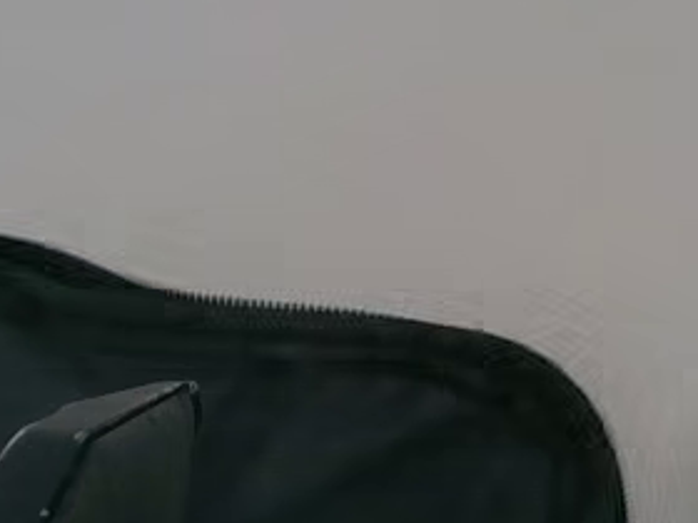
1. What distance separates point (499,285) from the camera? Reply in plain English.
Somewhere near 7.3 in.
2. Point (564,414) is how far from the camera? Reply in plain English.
Looks like 5.9 in.
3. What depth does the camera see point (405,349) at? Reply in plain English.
Around 6.5 in.
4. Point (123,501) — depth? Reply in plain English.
3.2 in.
